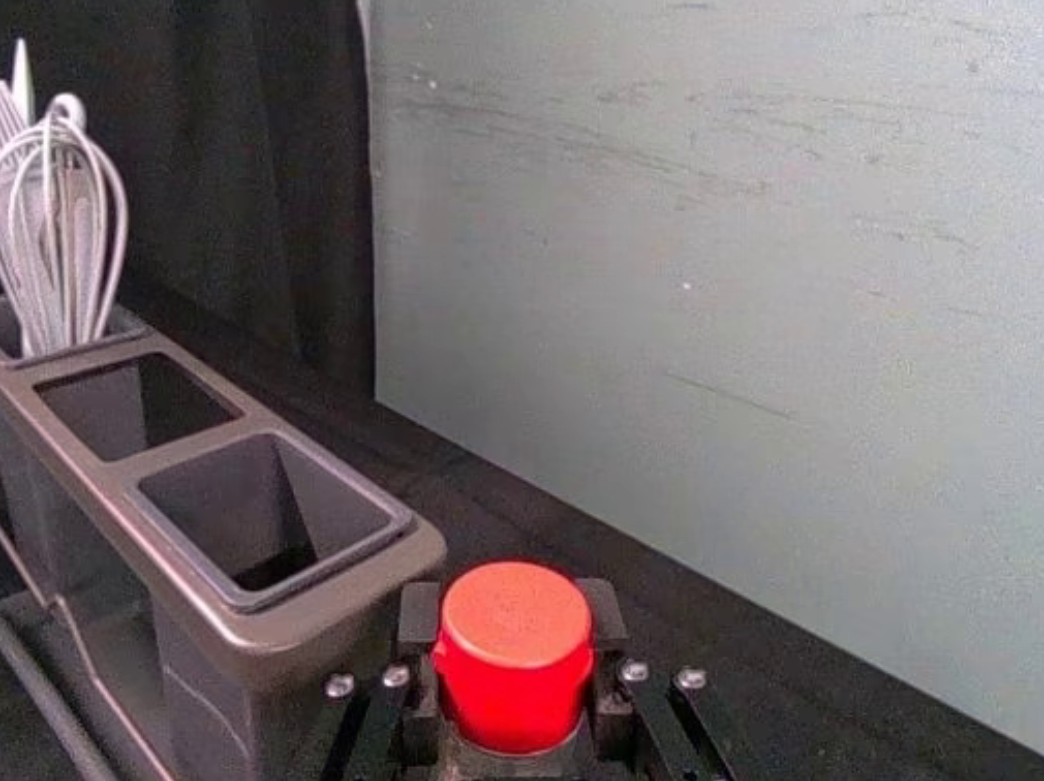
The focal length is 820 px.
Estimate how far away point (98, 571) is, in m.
0.324
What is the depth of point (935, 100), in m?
0.559
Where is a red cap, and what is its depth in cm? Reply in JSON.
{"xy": [515, 655], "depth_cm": 13.4}
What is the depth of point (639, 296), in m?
0.767
